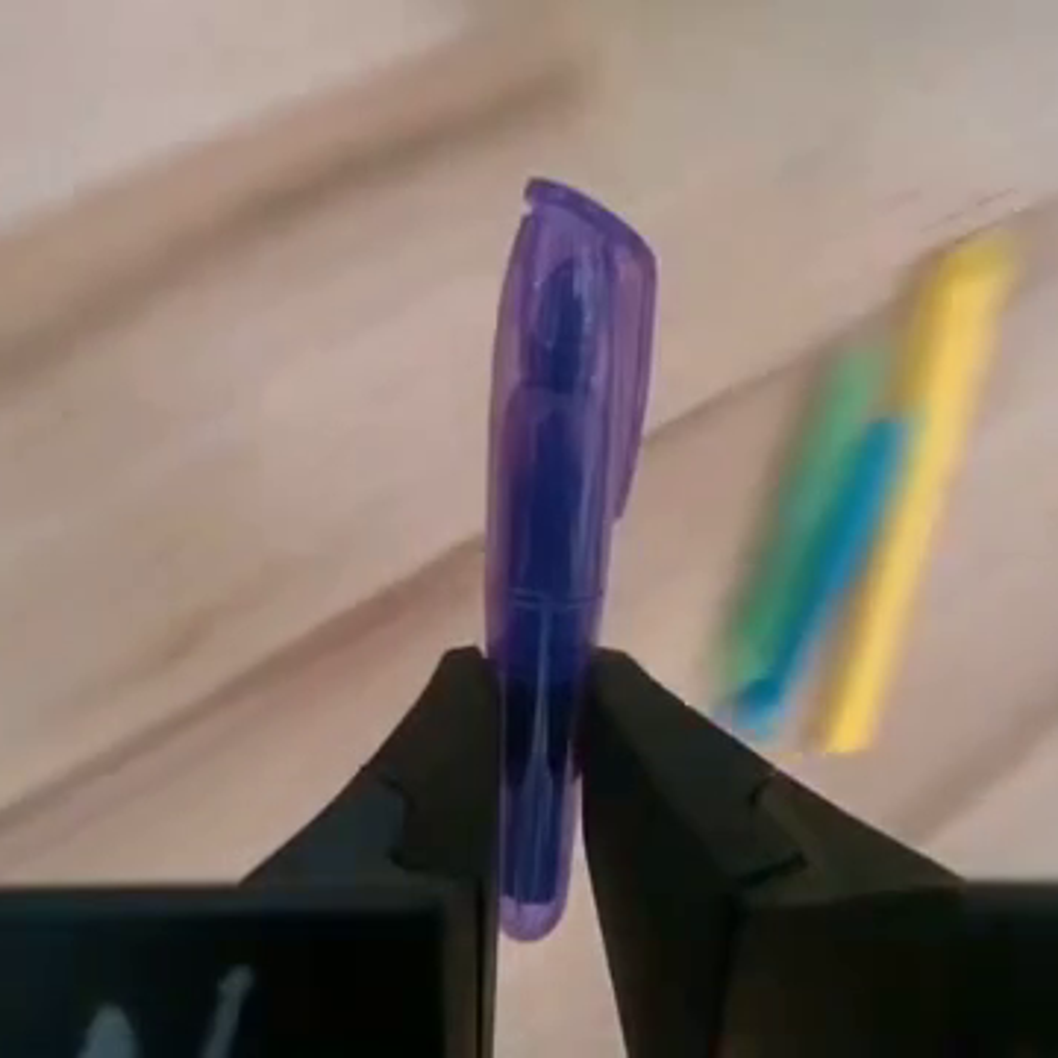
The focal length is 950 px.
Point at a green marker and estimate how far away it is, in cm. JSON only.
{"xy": [844, 409], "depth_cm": 23.6}
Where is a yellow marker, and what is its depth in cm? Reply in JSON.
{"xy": [962, 292], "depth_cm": 23.7}
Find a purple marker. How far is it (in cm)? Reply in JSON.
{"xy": [583, 268], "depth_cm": 8.0}
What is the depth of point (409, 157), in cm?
19.2
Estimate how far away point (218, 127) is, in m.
0.18
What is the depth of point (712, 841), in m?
0.06
